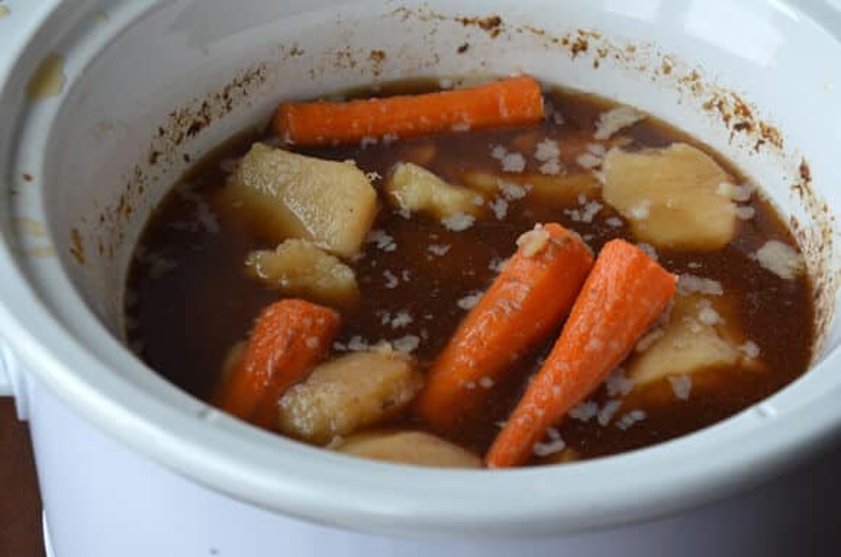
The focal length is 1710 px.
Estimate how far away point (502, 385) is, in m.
0.590
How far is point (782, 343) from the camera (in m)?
0.611
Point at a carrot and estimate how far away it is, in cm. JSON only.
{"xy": [411, 115], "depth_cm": 70.0}
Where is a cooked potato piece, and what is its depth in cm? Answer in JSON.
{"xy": [303, 197], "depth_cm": 64.7}
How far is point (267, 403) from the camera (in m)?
0.576
